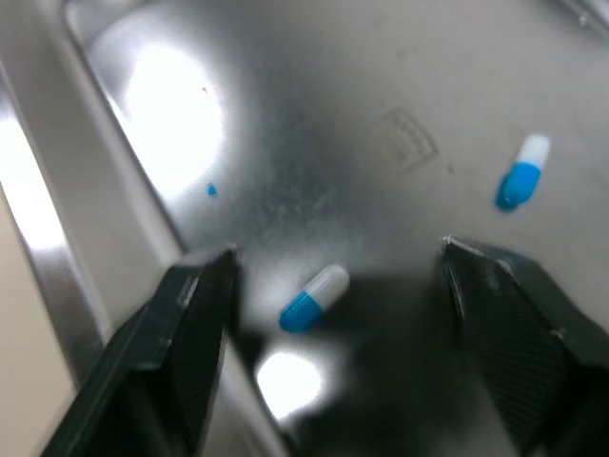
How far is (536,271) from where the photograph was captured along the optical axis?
7.1cm

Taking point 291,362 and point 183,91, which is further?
point 183,91

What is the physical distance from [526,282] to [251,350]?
0.216 feet

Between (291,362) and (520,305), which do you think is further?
(291,362)

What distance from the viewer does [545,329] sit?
0.060 metres

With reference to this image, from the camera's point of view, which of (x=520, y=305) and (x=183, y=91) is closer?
(x=520, y=305)

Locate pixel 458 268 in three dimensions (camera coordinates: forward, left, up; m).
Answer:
(0.096, -0.039, -0.010)

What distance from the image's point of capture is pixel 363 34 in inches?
5.09

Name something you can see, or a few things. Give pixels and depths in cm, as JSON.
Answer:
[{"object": "blue-white capsule", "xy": [314, 298], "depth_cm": 10.0}]

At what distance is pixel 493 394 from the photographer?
0.254 feet

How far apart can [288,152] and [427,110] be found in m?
0.046

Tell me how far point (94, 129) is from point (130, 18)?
0.052 meters

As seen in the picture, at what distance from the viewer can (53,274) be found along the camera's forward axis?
0.100 m

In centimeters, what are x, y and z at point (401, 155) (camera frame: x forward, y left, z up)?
(11.3, -2.9, 2.3)

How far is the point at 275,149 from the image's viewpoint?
0.380 feet

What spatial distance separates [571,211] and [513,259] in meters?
0.046

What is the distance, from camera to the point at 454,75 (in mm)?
122

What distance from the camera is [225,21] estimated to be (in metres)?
0.134
